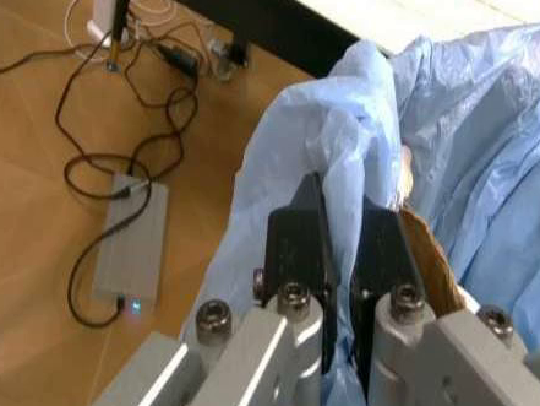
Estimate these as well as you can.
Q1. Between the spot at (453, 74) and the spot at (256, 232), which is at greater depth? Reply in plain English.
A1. The spot at (453, 74) is deeper.

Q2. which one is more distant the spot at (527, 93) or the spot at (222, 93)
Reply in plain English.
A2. The spot at (222, 93), it's more distant.

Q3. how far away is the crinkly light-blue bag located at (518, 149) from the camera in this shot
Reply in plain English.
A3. Roughly 7.6 in.

